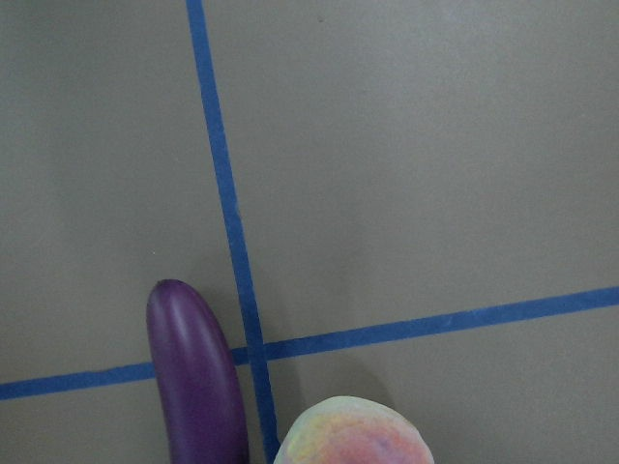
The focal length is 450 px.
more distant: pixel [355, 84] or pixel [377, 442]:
pixel [355, 84]
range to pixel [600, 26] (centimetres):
24.7
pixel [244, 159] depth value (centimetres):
26.3
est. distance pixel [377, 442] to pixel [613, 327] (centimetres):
14.7
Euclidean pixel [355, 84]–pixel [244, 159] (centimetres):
7.8
